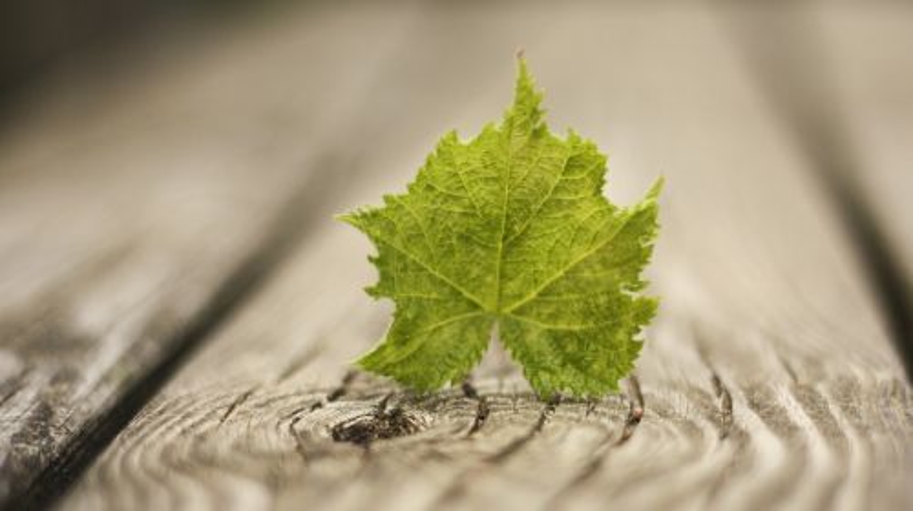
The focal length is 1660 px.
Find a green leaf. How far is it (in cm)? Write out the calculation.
Location: (510, 260)
Edges: (375, 263), (649, 252)
Apparent size = sqrt((649 - 375)^2 + (263 - 252)^2) = 274 px
Real size: about 4.7 cm
Depth = focal length * real size / apparent size = 1660 * 4.7 / 274 = 28.5 cm
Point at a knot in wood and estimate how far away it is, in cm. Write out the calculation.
Location: (378, 426)
Edges: (331, 433), (426, 418)
Apparent size = sqrt((426 - 331)^2 + (433 - 418)^2) = 96 px
Real size: about 1.6 cm
Depth = focal length * real size / apparent size = 1660 * 1.6 / 96 = 27.7 cm
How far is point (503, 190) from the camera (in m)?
0.284
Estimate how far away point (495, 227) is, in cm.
28.7
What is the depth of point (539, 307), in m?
0.290
